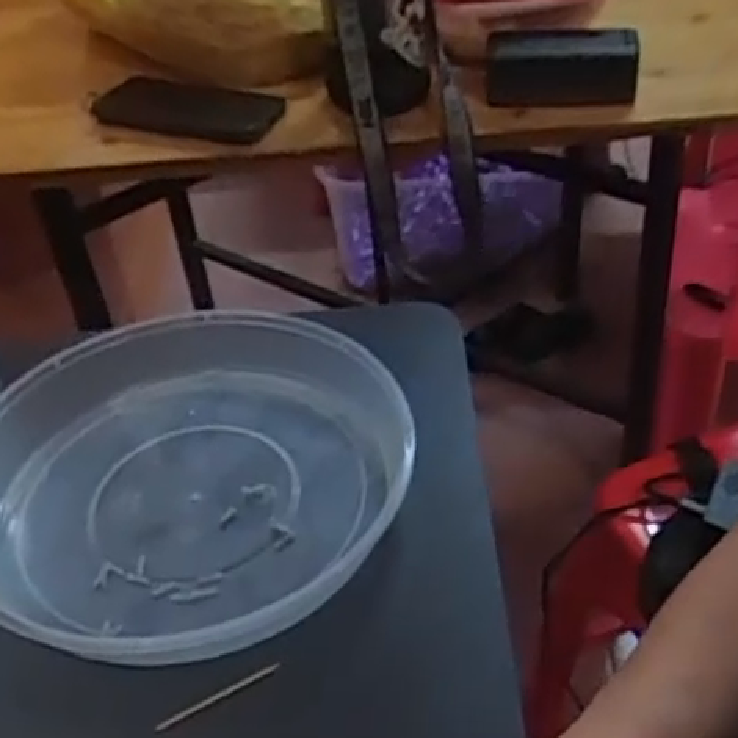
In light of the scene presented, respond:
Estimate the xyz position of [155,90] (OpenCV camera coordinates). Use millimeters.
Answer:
(-193, -253, 939)

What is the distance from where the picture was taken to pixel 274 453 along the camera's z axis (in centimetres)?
57.6

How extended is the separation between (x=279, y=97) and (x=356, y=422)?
45.9cm

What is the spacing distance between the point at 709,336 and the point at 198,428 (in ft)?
2.871

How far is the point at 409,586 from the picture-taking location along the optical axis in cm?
64.8

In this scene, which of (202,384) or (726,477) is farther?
(726,477)

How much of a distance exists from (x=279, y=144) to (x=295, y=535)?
472 mm

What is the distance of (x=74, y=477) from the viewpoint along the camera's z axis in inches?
22.93

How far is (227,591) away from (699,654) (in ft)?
0.740

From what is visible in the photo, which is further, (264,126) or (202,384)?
(264,126)

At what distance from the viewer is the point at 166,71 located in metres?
1.035

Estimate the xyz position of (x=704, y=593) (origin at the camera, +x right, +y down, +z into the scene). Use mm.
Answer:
(148, 99, 440)

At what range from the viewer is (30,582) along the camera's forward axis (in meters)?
0.498

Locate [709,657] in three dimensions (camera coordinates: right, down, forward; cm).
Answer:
(13.9, 11.8, 41.0)

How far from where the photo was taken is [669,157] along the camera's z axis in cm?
116.4

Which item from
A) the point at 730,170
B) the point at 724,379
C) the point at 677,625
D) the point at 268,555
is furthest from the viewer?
the point at 730,170

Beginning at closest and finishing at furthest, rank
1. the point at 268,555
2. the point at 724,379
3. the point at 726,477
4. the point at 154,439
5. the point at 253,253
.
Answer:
the point at 268,555 → the point at 154,439 → the point at 726,477 → the point at 724,379 → the point at 253,253

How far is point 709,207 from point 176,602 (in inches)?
50.53

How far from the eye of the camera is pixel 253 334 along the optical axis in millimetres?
622

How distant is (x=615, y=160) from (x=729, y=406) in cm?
42.0

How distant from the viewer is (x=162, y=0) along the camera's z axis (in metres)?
0.948

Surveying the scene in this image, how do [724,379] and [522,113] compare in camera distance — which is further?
[724,379]

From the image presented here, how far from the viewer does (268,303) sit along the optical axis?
185.9 cm
